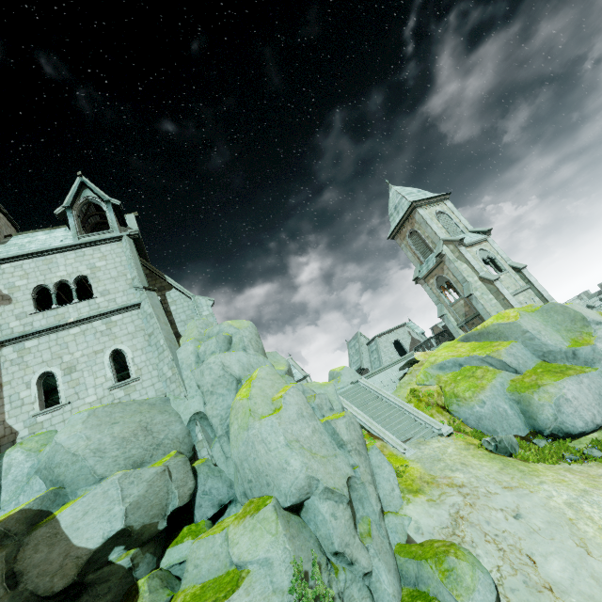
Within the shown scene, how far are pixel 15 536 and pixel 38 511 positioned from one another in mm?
726

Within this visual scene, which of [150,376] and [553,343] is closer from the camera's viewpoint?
[150,376]

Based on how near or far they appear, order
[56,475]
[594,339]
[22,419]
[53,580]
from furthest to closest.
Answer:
[594,339]
[22,419]
[56,475]
[53,580]

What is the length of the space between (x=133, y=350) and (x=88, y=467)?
678cm

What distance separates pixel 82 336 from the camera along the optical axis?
15938 millimetres

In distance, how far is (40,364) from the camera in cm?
1488

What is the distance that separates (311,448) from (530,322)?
17472 millimetres

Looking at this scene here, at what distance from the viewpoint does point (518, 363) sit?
18.4 meters

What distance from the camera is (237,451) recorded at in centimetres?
1058

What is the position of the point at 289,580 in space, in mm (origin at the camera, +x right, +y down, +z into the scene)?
(-303, 7220, 7766)

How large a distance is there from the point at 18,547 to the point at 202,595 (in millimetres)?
5775

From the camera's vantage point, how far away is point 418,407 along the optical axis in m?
19.0

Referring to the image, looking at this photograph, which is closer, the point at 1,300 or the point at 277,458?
the point at 277,458

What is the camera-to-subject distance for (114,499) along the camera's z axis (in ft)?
31.0

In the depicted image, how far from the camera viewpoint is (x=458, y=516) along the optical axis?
36.1 feet

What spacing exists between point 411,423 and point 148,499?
44.5ft

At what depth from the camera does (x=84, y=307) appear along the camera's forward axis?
16703 millimetres

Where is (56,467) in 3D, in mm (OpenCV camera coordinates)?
(-8692, 5912, 10719)

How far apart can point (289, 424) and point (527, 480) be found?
393 inches

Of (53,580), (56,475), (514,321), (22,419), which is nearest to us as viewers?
(53,580)

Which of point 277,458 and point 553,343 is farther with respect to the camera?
point 553,343

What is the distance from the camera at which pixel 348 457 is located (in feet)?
36.7

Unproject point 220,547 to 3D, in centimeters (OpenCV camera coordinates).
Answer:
(-241, 739, 901)
